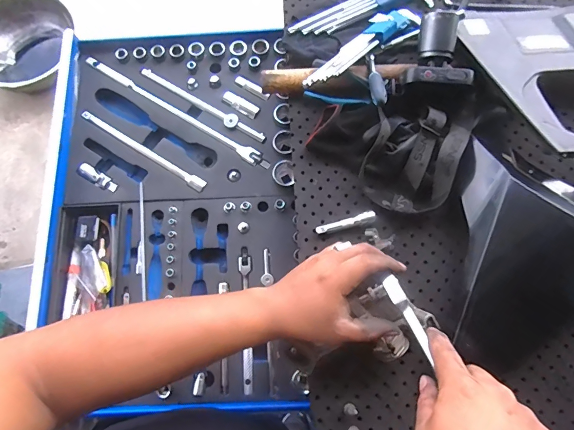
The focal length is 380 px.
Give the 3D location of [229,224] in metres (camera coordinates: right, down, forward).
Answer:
(-0.089, 0.014, 0.573)

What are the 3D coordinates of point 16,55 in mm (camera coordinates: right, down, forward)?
(-1273, -749, 1691)

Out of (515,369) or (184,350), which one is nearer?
(184,350)

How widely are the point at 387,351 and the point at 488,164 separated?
251 mm

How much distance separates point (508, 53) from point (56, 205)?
66.9 cm

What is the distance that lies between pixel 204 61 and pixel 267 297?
444 millimetres

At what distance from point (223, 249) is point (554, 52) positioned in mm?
523

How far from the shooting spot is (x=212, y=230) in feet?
1.881

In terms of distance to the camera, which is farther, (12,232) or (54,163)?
(12,232)

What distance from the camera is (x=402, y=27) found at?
53.3 centimetres

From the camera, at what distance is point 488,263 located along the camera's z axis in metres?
0.499

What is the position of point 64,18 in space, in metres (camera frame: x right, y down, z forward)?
(-0.970, -0.856, 1.577)

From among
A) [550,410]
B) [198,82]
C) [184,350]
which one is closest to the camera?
[184,350]

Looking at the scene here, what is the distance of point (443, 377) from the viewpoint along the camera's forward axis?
305 millimetres

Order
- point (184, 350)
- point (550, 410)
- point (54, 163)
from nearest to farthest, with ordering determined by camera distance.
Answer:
point (184, 350) → point (550, 410) → point (54, 163)

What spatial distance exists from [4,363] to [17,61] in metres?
1.934

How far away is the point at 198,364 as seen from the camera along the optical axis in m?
0.372

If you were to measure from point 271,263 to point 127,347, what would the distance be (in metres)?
0.257

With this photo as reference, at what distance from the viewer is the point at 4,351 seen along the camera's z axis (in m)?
0.317

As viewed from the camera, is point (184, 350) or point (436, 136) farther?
point (436, 136)

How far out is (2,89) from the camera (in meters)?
1.549

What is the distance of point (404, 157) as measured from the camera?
1.579ft

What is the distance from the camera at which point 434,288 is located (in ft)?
1.563
